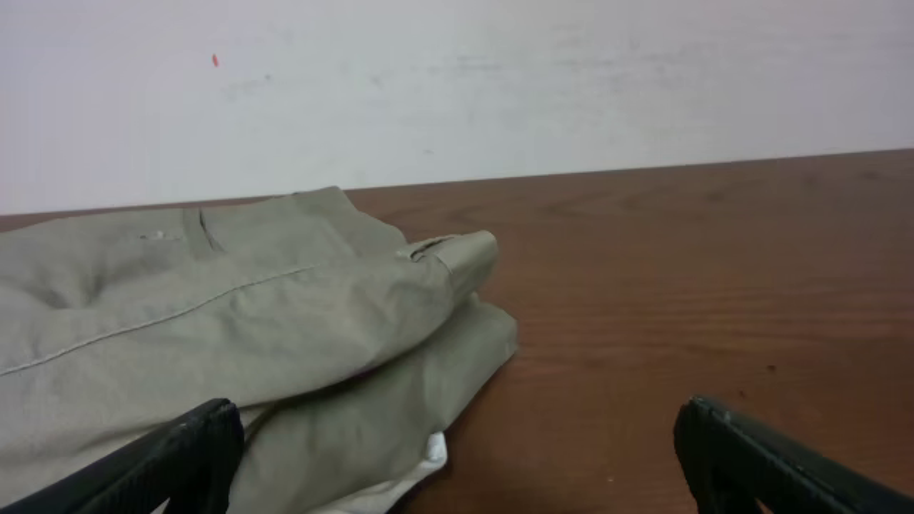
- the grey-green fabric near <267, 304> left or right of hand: left
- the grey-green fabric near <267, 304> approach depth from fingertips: 8.7 centimeters
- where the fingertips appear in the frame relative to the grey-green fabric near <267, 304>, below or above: below
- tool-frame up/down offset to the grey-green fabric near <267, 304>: down: 2.7 centimeters
